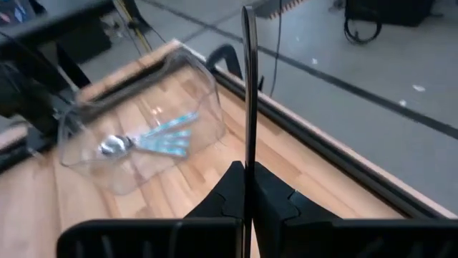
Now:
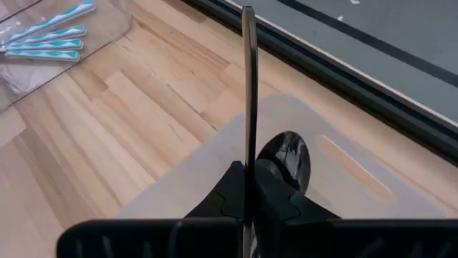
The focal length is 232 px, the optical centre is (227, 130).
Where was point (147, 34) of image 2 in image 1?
[235, 140]
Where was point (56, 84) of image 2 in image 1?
[169, 174]
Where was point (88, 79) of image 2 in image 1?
[191, 172]
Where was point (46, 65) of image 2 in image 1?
[163, 159]
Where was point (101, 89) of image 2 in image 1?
[200, 182]
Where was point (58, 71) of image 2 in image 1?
[171, 164]
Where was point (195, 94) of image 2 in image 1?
hidden
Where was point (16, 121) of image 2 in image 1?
[140, 199]
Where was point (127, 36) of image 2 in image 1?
[220, 140]
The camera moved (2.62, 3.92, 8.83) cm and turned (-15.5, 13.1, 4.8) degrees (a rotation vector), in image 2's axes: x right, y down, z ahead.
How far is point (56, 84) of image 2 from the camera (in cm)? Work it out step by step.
Match in image 1: (169, 174)
Lens distortion: small
With the camera's turn undone = (169, 174) rotated by (15.5, -13.1, -4.8) degrees = (111, 119)
Disparity in x = 111 - 56 = 55 px
Pixels from centre = 111 - 227 = -116 px
Depth = (focal length * move right - pixels from centre * move ahead) / disparity = (232 * 2.62 - (-116) * 8.83) / 55 = (607.84 - (-1024.28)) / 55 = 1632.12 / 55 = 29.7 cm
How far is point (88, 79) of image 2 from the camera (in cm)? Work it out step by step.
Match in image 1: (191, 172)
Lens distortion: small
With the camera's turn undone = (191, 172) rotated by (15.5, -13.1, -4.8) degrees = (136, 114)
Disparity in x = 136 - 88 = 48 px
Pixels from centre = 136 - 227 = -91 px
Depth = (focal length * move right - pixels from centre * move ahead) / disparity = (232 * 2.62 - (-91) * 8.83) / 48 = (607.84 - (-803.53)) / 48 = 1411.37 / 48 = 29.4 cm
